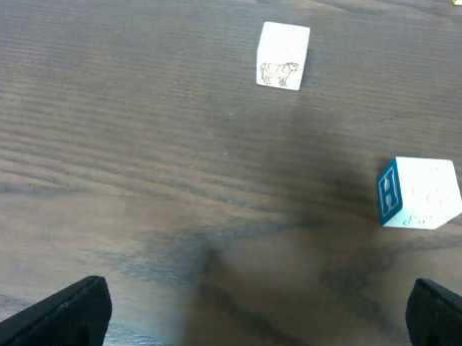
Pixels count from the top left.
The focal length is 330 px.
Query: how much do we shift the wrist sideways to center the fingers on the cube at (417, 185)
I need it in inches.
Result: 3.3 in right
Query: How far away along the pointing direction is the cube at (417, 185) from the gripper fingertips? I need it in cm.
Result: Approx. 7.7 cm
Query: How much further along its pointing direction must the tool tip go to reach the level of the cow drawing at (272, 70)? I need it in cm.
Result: Approx. 15.3 cm
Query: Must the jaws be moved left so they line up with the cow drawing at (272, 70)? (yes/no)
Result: No
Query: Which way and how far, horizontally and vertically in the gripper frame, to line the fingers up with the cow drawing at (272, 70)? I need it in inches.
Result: 0.4 in right, 1.7 in up
